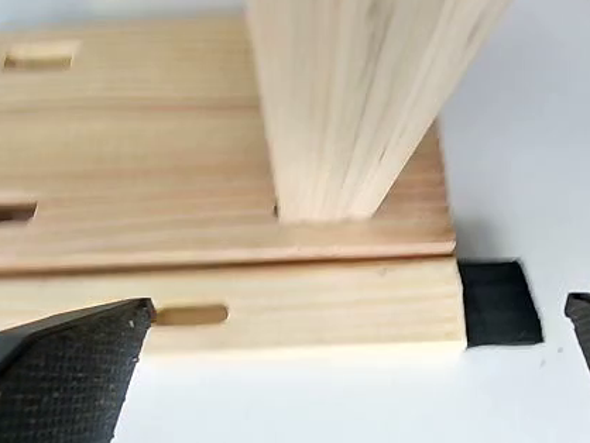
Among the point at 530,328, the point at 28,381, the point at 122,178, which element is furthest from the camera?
the point at 122,178

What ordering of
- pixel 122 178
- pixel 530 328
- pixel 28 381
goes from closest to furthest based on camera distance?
pixel 28 381
pixel 530 328
pixel 122 178

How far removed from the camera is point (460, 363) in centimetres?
16.0

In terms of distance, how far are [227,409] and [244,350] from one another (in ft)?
0.10

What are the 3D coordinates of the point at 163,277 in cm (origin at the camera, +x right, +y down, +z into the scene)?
(-5.1, 2.3, 17.4)

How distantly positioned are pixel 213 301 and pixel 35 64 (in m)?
0.16

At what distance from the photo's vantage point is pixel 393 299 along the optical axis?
6.15 inches

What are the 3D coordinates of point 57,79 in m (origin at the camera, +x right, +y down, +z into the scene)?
(-0.111, -0.066, 0.230)

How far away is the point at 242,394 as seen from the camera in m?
0.17

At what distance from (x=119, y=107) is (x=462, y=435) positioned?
0.21 metres

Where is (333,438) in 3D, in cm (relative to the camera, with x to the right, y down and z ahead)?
(1.5, 8.3, 15.5)

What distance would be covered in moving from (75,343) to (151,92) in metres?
0.17

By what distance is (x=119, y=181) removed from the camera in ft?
0.64

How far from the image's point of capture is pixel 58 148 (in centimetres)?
20.8

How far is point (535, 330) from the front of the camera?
0.500ft

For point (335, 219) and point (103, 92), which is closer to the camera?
point (335, 219)

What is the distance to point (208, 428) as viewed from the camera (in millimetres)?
163

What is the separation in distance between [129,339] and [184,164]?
11.6 cm

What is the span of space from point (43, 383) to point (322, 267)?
0.11 metres

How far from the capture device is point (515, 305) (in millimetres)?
157

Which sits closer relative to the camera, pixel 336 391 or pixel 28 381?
pixel 28 381

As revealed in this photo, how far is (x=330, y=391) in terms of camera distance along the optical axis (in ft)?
0.54
